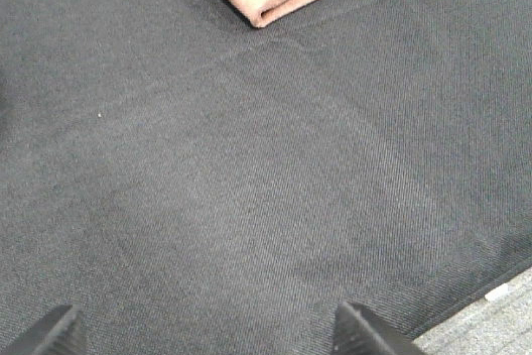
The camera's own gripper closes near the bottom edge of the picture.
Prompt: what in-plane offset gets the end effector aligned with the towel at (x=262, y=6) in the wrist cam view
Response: right: 5.9 centimeters and up: 8.4 centimeters

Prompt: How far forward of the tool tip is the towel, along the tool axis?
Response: around 41.9 centimeters

